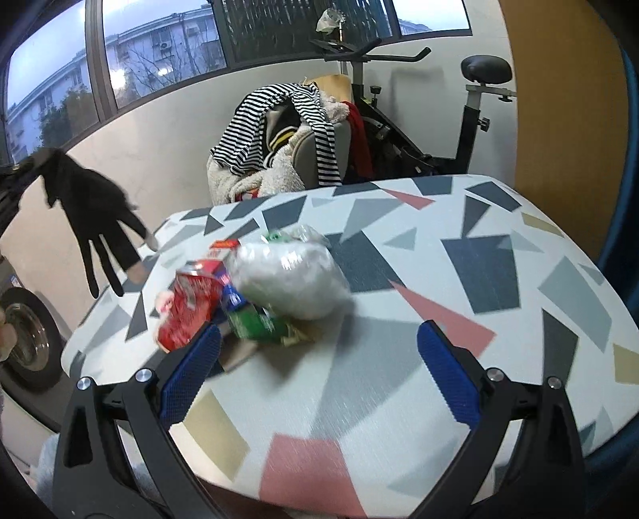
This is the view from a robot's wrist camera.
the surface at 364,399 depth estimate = 18.0 centimetres
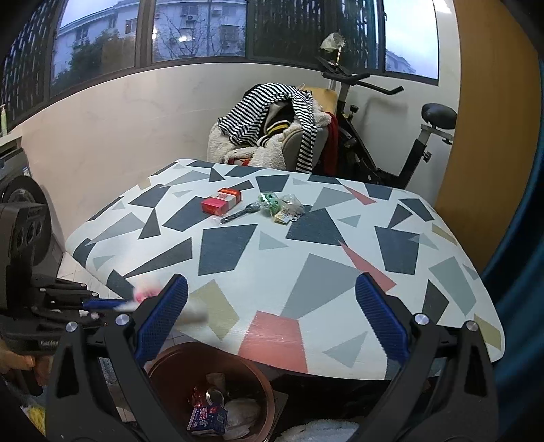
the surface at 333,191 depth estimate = 57.8 centimetres
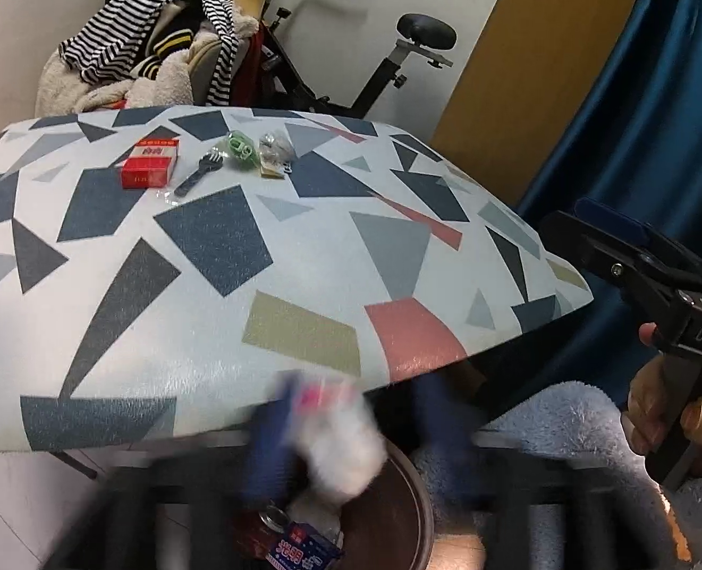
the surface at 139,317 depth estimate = 19.8 centimetres
